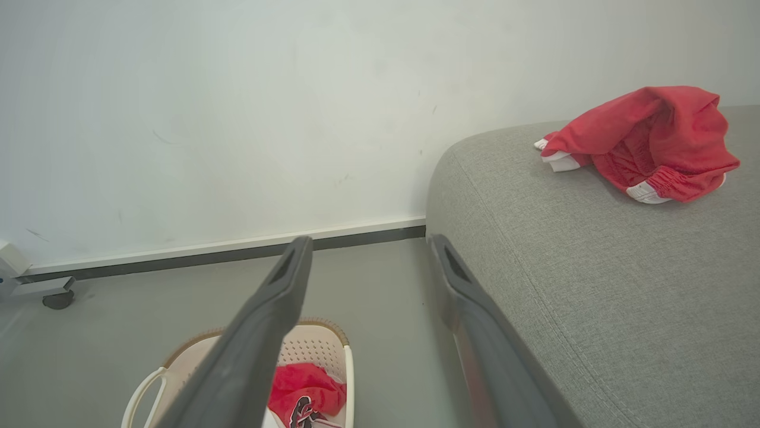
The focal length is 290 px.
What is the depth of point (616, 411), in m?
0.203
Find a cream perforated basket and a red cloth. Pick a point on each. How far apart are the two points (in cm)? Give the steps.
Cream perforated basket: at (315, 343), depth ~ 52.0 cm
Red cloth: at (650, 135), depth ~ 27.9 cm
Difference in the image plane ~ 48.5 cm
Depth difference = 52.0 - 27.9 = 24.1 cm
Distance = sqrt(difference in the image plane**2 + depth difference**2) = sqrt(48.5**2 + 24.1**2) = 54.2 cm
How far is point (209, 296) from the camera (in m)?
0.750
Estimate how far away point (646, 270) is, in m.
0.249
